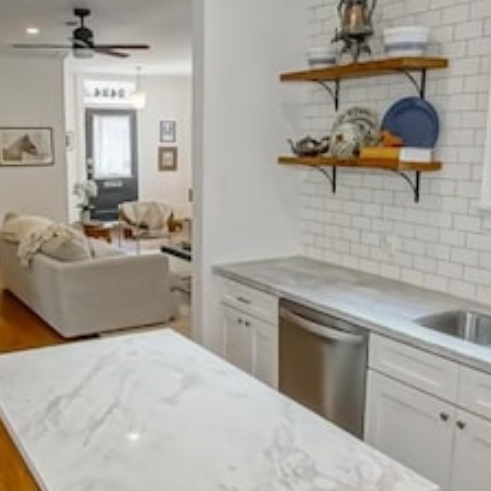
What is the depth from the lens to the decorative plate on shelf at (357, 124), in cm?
325.0
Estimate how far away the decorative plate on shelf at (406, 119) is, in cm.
298.8
